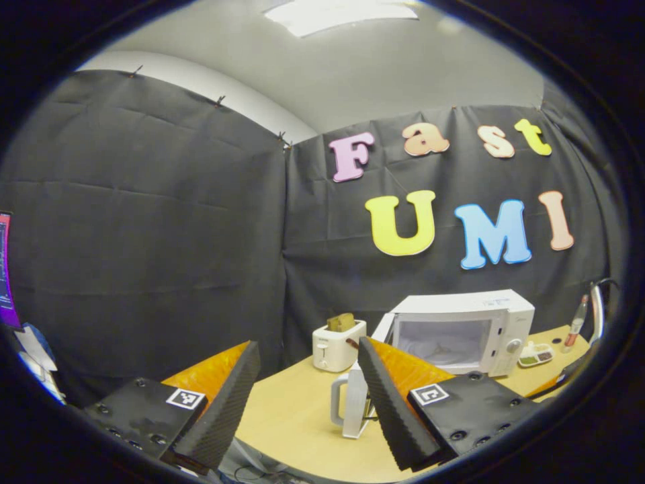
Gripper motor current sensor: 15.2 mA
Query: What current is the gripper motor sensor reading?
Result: The gripper motor current sensor reads 15.2 mA.
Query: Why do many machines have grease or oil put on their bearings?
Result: Grease or oil reduces friction and wear so the parts turn smoothly and last longer.
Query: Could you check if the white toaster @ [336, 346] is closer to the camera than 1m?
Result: Yes
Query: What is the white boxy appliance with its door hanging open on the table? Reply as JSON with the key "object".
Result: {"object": "microwave oven"}
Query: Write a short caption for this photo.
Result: Robot gripper facing a kitchen tabletop
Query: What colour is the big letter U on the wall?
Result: Yellow
